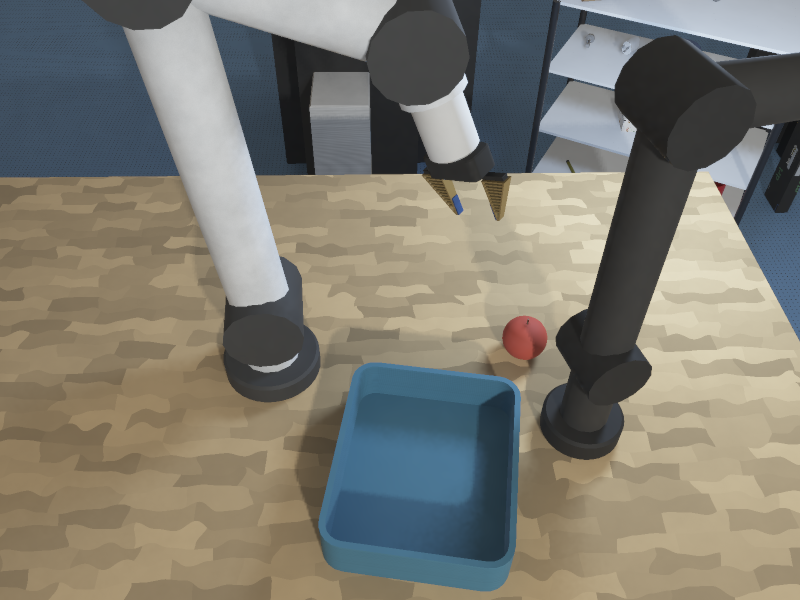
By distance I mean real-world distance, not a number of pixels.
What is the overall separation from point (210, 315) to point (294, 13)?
58.0 cm

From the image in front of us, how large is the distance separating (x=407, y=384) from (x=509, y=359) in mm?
172

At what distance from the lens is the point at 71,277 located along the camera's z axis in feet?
3.947

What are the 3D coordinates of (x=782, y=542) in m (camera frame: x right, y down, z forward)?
(0.468, 0.297, 0.895)

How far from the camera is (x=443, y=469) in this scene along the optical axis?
95.7cm

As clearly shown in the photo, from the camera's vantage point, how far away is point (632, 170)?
27.05 inches

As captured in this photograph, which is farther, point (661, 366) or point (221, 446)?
point (661, 366)

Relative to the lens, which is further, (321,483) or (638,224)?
(321,483)

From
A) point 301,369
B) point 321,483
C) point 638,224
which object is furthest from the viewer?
point 301,369

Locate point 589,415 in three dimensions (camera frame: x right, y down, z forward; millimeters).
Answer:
(243, 148, 936)

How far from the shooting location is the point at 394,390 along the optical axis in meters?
1.032

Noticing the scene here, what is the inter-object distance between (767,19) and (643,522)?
1.272 m

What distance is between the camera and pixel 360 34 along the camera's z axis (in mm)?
721

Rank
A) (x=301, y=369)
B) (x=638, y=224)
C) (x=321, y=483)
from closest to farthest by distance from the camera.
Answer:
(x=638, y=224) < (x=321, y=483) < (x=301, y=369)

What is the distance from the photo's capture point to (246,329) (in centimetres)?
93.3

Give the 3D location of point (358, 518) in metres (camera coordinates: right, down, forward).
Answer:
(-0.052, 0.271, 0.908)

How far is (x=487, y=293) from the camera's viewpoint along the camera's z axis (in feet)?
3.895

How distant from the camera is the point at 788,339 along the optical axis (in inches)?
44.29

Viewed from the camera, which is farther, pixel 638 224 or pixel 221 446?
pixel 221 446

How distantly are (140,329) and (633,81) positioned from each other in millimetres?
809

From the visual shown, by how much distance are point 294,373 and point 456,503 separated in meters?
0.286

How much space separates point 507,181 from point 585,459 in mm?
390

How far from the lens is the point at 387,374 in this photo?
3.309 feet
